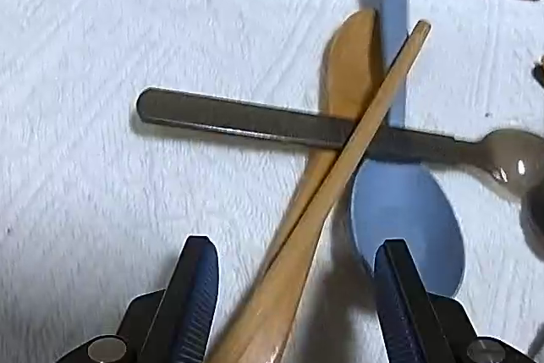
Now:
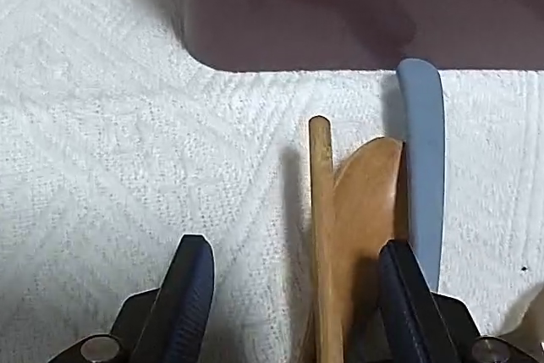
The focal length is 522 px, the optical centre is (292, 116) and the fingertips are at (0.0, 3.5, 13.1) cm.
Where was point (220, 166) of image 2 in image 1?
[268, 23]
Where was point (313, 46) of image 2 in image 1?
out of view
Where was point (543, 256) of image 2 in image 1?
[502, 111]
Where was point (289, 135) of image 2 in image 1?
[316, 9]
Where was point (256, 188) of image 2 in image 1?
[294, 39]
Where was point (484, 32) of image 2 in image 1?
out of view
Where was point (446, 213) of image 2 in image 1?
[428, 70]
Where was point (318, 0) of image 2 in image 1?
out of view
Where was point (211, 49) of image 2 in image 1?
out of view
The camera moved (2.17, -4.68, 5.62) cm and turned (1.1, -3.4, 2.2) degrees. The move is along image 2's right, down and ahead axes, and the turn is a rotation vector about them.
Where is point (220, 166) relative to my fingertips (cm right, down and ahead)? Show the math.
In image 1: (268, 23)
Lens distortion: small
With the camera's turn undone = (268, 23) rotated by (-1.1, 3.4, -2.2) degrees = (296, 34)
Parallax in y = 34 - 166 = -132 px
Pixels from centre = 34 - 116 = -82 px
Depth = (focal length * move down - pixels from centre * move ahead) / parallax = (522 * (-4.68) - (-82) * 5.62) / (-132) = (-2442.96 - (-460.84)) / (-132) = -1982.12 / (-132) = 15.0 cm
Right of the camera = (x - centre x) * depth / focal length = (220 - 292) * 15.0 / 522 = -2.1 cm
Down from the camera = (y - centre y) * depth / focal length = (166 - 116) * 15.0 / 522 = 1.4 cm
Offset = (right, down, depth) - fingertips = (-2.1, 1.4, 15.0) - (0.0, 3.5, 13.1) = (-2.1, -2.1, 1.9) cm
Between the fingers? no
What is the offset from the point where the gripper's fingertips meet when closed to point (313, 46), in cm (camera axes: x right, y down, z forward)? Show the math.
In image 1: out of view, so can't triangulate
Depth ~ 16.7 cm
Right of the camera = (x - centre x) * depth / focal length = (313 - 292) * 16.7 / 522 = 0.7 cm
Down from the camera = (y - centre y) * depth / focal length = (46 - 116) * 16.7 / 522 = -2.2 cm
Offset = (right, down, depth) - fingertips = (0.7, -2.2, 16.7) - (0.0, 3.5, 13.1) = (0.7, -5.7, 3.6) cm
Between the fingers? no
